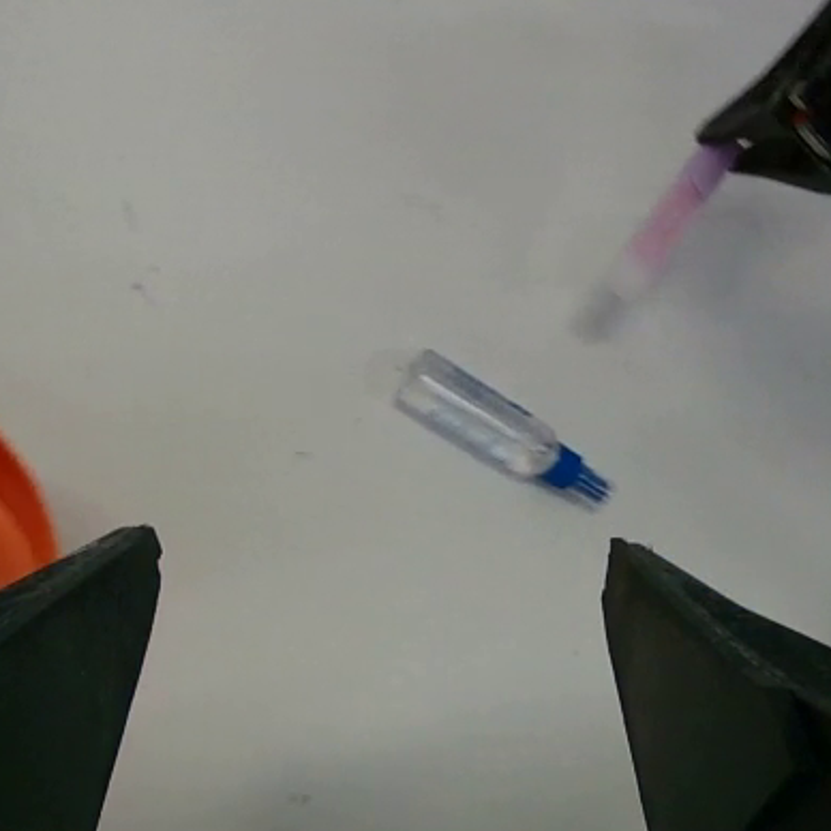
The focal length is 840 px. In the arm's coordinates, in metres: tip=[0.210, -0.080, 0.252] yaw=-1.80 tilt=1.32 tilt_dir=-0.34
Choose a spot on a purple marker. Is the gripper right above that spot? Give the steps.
Purple marker: pixel (611, 307)
Going straight down, the gripper lands at: (170, 709)
Error right in the picture ≈ 0.246 m
Error up in the picture ≈ 0.262 m
Picture right, in the arm's axes = (cos(yaw), sin(yaw)) = (cos(-1.80), sin(-1.80)) = (-0.227, -0.974)
Picture up, in the arm's axes = (-sin(yaw), cos(yaw)) = (0.974, -0.227)
Move = error right · picture right + error up · picture up = 0.246 · (-0.227, -0.974) + 0.262 · (0.974, -0.227) = (0.199, -0.299) m
New position = tip + move = (0.210, -0.080) + (0.199, -0.299) = (0.409, -0.379) m
Distance to move = √(0.199² + (-0.299)²) = 0.359 m
Lined up (within 0.02 m)? 0.359 ≥ 0.02, so no
